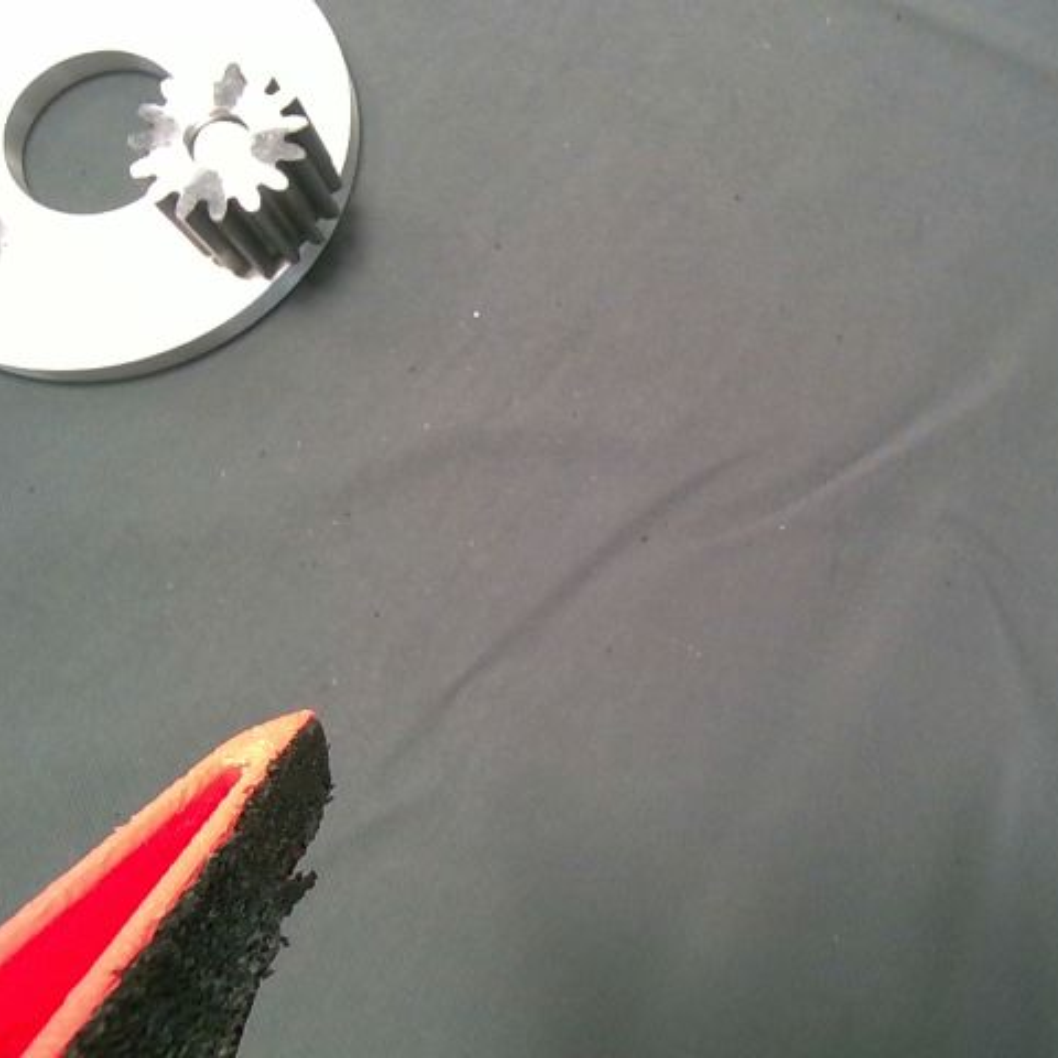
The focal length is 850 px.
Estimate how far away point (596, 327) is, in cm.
21.7
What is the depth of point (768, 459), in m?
0.211
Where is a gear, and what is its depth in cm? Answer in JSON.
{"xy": [243, 175], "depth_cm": 18.7}
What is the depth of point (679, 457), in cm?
21.1
